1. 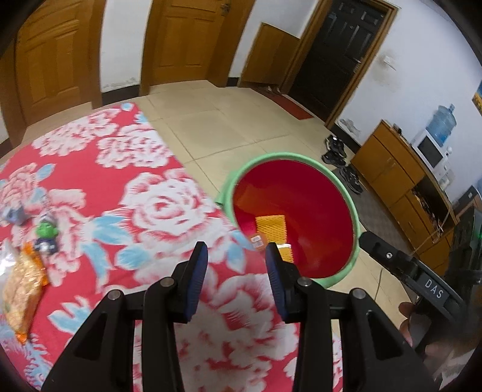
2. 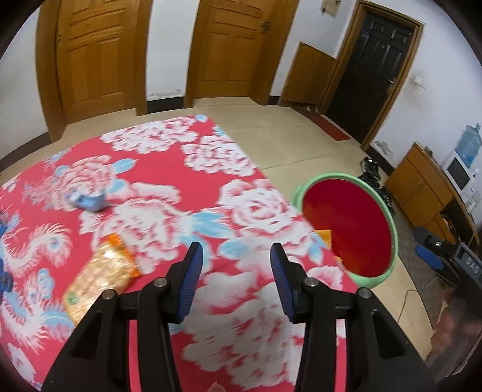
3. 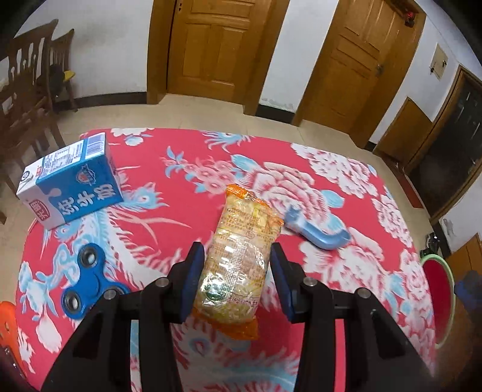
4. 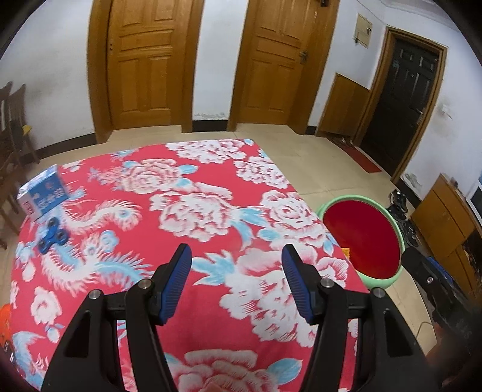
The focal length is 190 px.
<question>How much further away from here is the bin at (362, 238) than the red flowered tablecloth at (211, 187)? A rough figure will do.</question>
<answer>124 millimetres</answer>
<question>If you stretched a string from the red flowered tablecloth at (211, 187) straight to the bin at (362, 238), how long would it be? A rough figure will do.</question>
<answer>445 millimetres</answer>
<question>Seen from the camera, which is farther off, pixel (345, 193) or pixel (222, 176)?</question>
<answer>pixel (345, 193)</answer>
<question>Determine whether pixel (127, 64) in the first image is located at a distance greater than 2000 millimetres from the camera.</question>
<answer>nope</answer>
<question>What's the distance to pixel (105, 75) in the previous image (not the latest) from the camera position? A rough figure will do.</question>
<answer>1054 millimetres</answer>
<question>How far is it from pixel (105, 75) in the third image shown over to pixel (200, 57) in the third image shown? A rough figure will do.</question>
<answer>895 millimetres</answer>
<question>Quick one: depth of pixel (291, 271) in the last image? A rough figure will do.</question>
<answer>100 millimetres</answer>
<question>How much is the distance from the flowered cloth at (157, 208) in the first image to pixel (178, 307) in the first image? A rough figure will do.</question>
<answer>134 millimetres</answer>
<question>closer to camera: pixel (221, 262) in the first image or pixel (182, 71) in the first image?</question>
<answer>pixel (221, 262) in the first image</answer>
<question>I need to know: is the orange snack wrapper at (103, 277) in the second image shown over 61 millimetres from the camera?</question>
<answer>yep</answer>
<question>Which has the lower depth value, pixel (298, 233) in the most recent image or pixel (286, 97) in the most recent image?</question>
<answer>pixel (298, 233) in the most recent image</answer>
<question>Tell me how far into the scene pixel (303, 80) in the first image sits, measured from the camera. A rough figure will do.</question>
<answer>2086 millimetres</answer>
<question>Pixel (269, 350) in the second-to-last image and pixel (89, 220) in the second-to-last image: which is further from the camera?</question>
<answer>pixel (89, 220) in the second-to-last image</answer>
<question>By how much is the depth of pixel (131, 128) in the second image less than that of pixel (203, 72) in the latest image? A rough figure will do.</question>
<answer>1006 millimetres</answer>
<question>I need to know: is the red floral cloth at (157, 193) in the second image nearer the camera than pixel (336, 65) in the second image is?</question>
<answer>yep</answer>
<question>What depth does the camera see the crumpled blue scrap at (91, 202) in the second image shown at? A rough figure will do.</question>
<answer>169 millimetres</answer>
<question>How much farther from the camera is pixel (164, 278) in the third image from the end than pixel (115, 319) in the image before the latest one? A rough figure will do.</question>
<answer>27 millimetres</answer>
